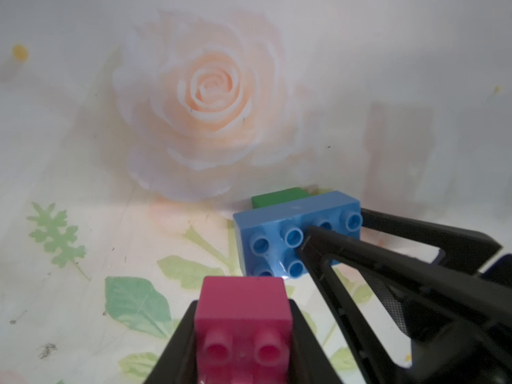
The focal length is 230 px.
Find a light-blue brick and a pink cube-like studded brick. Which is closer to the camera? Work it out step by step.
Light-blue brick: pixel (270, 228), depth ≈ 11.6 cm
Pink cube-like studded brick: pixel (243, 317), depth ≈ 7.4 cm
Compare the depths: 7.4 < 11.6
Answer: pink cube-like studded brick
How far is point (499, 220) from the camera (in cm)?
20.8
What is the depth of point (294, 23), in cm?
13.2
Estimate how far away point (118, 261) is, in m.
0.136
